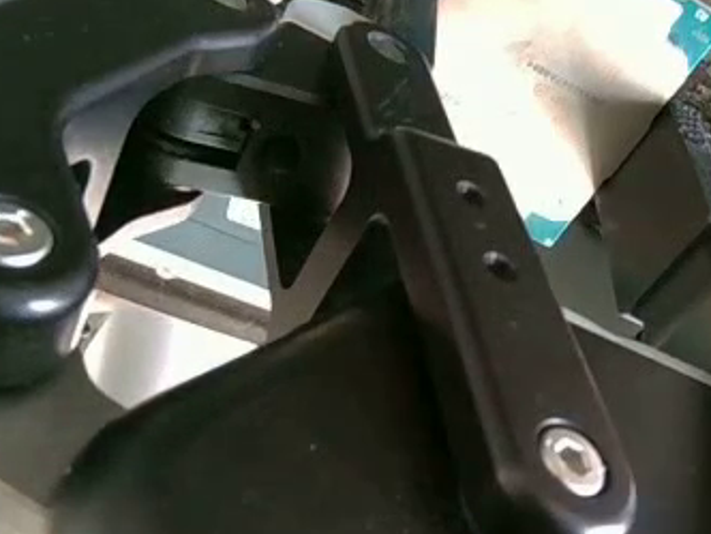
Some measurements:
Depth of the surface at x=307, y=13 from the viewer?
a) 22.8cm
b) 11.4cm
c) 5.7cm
b)
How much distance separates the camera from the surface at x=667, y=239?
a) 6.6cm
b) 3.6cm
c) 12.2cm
c)
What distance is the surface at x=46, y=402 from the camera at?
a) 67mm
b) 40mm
a)
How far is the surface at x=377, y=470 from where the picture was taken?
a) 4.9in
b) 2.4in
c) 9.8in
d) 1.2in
b)
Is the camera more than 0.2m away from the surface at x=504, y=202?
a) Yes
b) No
b)
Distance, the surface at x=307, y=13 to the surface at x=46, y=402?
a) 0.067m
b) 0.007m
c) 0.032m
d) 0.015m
a)
